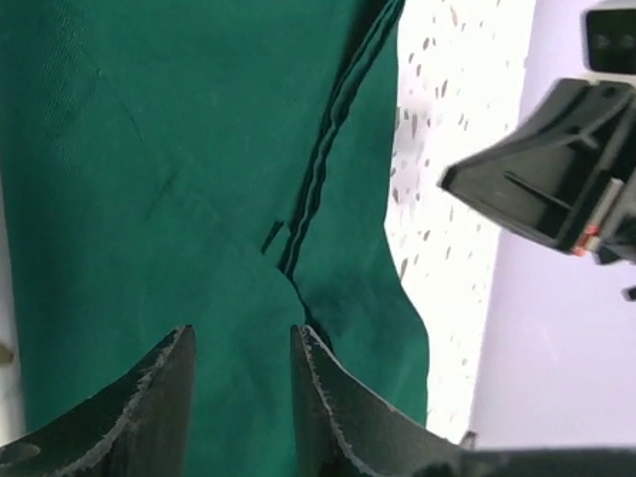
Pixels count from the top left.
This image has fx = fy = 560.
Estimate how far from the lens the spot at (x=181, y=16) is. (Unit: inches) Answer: Somewhere near 8.0 in.
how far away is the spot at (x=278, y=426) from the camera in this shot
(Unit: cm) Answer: 25.5 cm.
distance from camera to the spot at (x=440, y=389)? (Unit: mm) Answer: I'd estimate 695 mm.
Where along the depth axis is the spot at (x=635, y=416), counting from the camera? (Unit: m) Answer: Its depth is about 0.844 m.
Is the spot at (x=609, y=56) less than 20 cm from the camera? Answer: no
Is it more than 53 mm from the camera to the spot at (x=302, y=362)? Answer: yes
